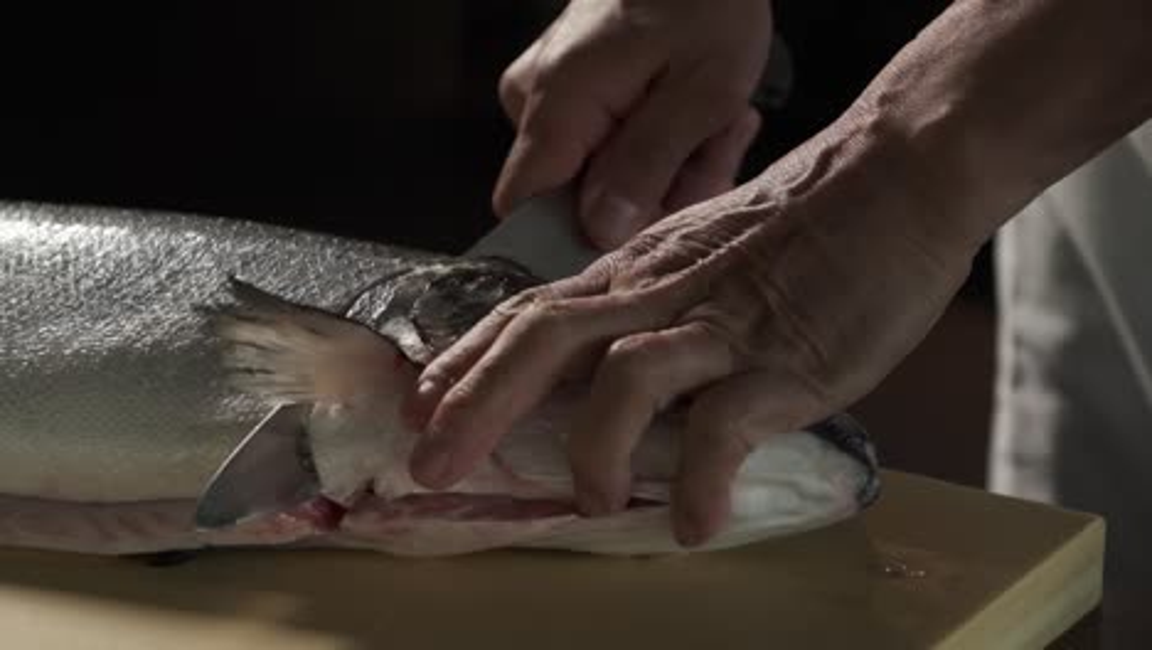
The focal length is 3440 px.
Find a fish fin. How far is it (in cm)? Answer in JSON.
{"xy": [301, 350], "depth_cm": 101.9}
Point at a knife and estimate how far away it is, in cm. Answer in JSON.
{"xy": [284, 424], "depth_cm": 103.7}
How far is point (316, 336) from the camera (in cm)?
101.2
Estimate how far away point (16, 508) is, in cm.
110.1
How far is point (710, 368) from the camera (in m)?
1.01
